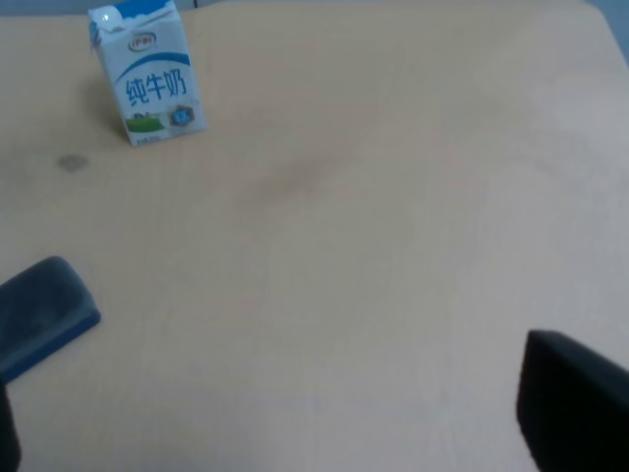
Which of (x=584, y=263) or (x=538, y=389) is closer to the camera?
(x=538, y=389)

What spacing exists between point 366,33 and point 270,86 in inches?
4.72

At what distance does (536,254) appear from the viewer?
0.45 meters

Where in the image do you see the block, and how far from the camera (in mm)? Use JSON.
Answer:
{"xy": [44, 315], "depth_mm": 400}

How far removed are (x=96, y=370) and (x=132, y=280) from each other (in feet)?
0.23

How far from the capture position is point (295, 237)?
1.504 ft

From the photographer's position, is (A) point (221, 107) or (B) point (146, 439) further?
(A) point (221, 107)

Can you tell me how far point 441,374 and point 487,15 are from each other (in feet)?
1.32

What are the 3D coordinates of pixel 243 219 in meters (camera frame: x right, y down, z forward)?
(-0.060, -0.022, 0.468)

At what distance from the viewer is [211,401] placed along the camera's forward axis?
383 millimetres

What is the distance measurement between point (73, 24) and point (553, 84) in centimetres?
47.2

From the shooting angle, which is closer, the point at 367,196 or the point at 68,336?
the point at 68,336

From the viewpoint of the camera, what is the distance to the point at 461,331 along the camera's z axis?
412 mm

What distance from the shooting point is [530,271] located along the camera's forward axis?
44.0 centimetres

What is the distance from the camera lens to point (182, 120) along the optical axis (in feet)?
1.68

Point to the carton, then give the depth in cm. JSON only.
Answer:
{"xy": [147, 74], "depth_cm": 47.0}

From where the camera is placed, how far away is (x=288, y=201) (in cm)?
48.0

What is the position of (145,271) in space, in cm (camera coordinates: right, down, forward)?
(-12.7, 1.7, 44.0)

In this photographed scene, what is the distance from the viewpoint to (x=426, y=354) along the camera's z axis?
1.318 ft
